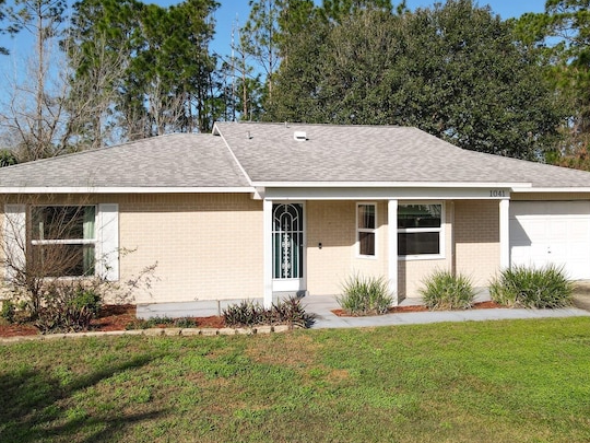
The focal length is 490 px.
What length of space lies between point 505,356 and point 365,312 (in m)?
3.26

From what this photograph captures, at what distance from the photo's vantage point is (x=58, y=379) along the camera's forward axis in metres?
6.62

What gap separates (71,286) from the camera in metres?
9.73

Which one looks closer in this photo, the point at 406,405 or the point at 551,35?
the point at 406,405

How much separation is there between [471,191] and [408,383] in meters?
6.60

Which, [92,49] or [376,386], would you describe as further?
[92,49]

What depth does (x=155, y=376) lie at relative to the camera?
22.1ft

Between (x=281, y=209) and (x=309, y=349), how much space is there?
16.9 ft

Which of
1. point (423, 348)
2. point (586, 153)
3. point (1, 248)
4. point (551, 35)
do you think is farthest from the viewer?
point (551, 35)

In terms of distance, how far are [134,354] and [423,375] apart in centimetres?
433

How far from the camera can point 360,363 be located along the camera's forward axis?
24.2 feet

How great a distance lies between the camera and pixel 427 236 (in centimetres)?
1259

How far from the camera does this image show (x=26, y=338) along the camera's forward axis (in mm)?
8377

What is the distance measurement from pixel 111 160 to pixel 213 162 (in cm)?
256

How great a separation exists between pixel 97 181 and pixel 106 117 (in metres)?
21.4

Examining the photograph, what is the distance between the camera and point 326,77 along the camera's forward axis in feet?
90.9

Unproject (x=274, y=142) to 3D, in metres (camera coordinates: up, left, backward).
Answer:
(2.31, 0.59, -14.38)

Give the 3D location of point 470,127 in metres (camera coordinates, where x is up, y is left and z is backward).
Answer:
(4.70, -8.76, -24.66)

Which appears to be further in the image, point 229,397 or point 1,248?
point 1,248

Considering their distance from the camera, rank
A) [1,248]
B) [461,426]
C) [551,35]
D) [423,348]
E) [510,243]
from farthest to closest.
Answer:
1. [551,35]
2. [510,243]
3. [1,248]
4. [423,348]
5. [461,426]

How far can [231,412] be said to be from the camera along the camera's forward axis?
5.65m

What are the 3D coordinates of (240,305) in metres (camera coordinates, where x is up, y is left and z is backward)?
(-1.73, 1.11, -10.15)

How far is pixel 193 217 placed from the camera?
11898 mm
